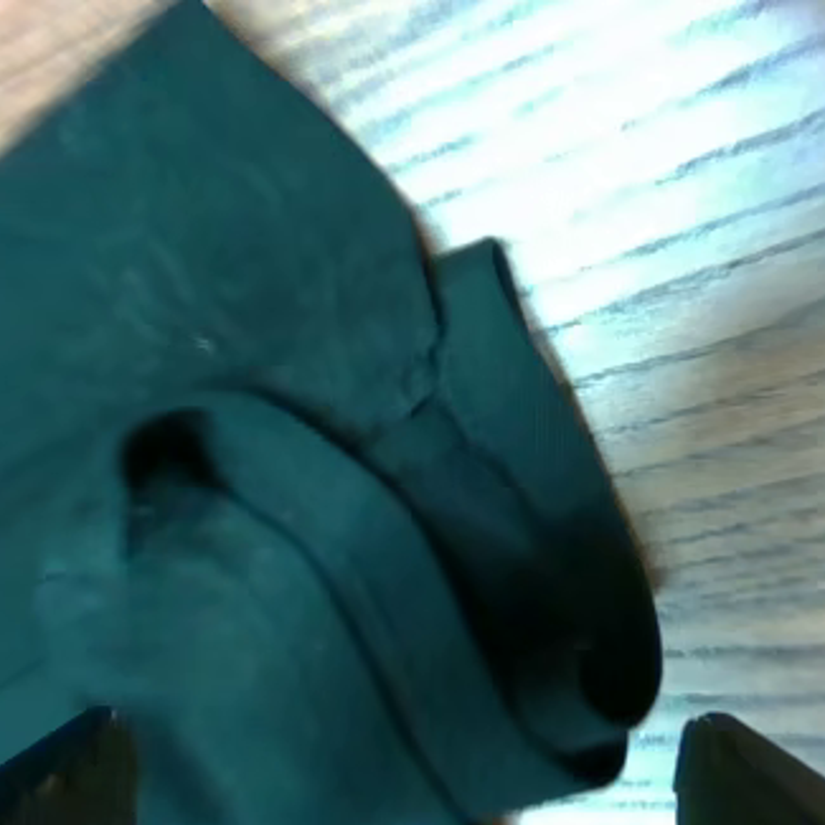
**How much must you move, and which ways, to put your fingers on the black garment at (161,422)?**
2.0 inches left, 0.2 inches up and 3.4 inches forward in the gripper frame.

